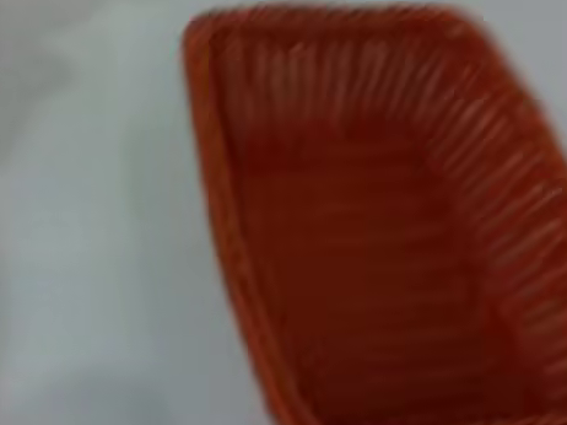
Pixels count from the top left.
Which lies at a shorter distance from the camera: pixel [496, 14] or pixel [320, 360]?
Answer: pixel [320, 360]
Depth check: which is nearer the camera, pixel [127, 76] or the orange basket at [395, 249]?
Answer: orange basket at [395, 249]
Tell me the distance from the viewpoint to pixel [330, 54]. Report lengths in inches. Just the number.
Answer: 19.0
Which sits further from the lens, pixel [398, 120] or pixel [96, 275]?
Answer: pixel [398, 120]
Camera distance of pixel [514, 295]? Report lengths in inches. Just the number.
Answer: 16.9
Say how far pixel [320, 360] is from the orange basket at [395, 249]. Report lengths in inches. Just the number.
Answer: 3.7
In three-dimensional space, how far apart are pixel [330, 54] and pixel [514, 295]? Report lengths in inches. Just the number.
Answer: 7.4
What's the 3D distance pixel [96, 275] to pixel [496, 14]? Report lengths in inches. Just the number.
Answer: 16.2
